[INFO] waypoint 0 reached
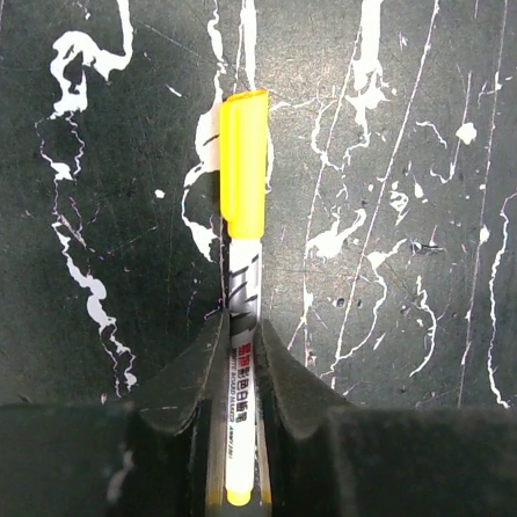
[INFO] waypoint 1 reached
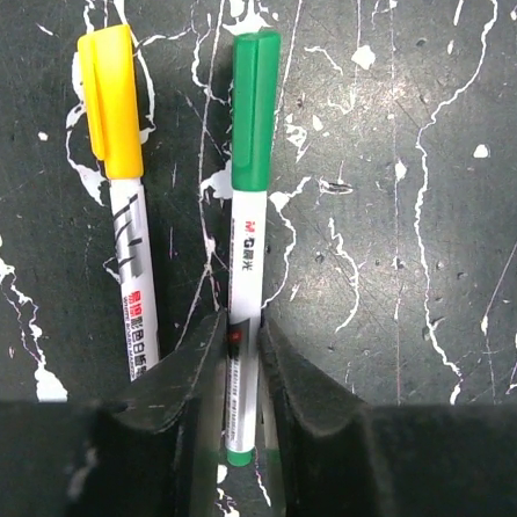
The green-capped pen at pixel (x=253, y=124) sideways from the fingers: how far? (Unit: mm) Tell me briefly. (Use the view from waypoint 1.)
Just about 3 mm right.

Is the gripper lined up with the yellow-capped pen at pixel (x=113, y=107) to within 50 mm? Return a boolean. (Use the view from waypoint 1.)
False

